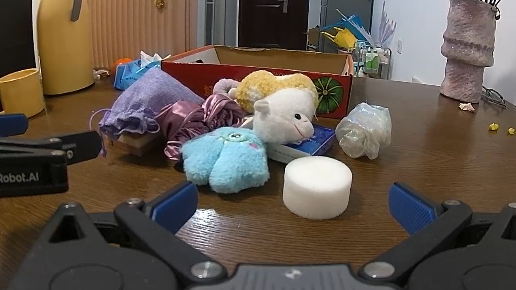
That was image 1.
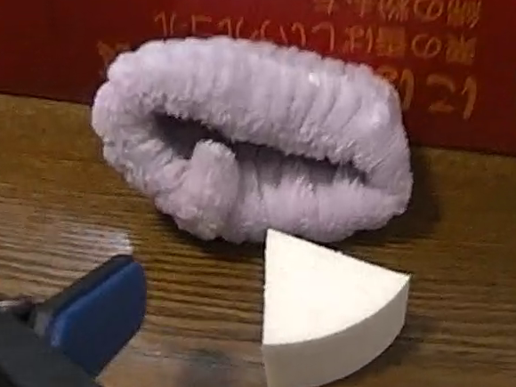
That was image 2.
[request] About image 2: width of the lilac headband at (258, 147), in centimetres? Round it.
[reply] 6 cm.
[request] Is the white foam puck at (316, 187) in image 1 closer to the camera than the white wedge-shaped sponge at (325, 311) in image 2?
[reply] No.
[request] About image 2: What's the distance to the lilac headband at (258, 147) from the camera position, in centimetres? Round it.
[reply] 21 cm.
